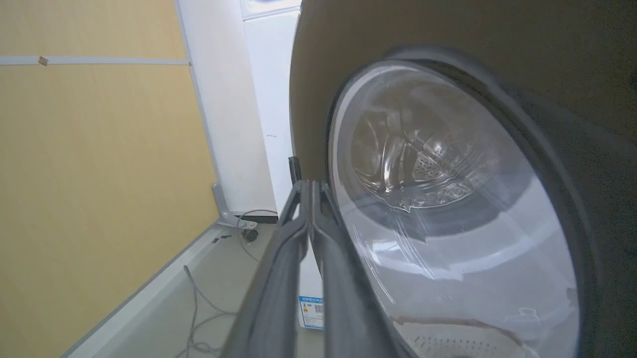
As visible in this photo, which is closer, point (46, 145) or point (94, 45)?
point (46, 145)

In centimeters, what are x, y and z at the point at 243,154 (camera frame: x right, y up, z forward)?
(-32.3, 8.3, 107.0)

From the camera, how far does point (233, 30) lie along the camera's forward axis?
0.88 m

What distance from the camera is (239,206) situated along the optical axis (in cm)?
118.2

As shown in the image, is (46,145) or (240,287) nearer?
(46,145)

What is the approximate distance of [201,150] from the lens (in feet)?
3.37

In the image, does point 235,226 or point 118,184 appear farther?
point 235,226

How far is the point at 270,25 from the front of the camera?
383 mm

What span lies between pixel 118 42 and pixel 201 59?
0.30 m

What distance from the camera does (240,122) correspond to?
1.01 m

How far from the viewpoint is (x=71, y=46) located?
0.58 metres

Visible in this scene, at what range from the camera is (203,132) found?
103.4cm

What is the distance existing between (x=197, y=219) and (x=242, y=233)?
0.659 ft

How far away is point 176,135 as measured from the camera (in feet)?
2.98

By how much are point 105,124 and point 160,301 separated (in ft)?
1.99

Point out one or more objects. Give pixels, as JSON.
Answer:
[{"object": "round glass window", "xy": [448, 208]}]

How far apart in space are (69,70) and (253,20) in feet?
1.84

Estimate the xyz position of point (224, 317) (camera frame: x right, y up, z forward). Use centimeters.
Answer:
(-27.9, -43.9, 72.5)
